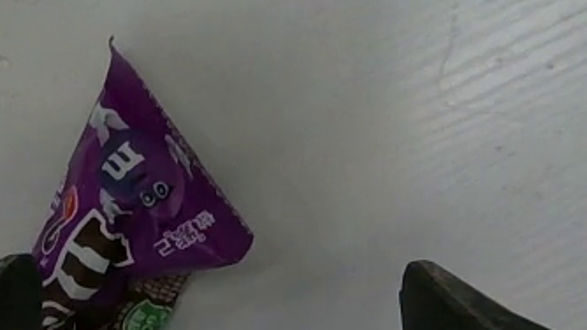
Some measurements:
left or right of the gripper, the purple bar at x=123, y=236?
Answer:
left
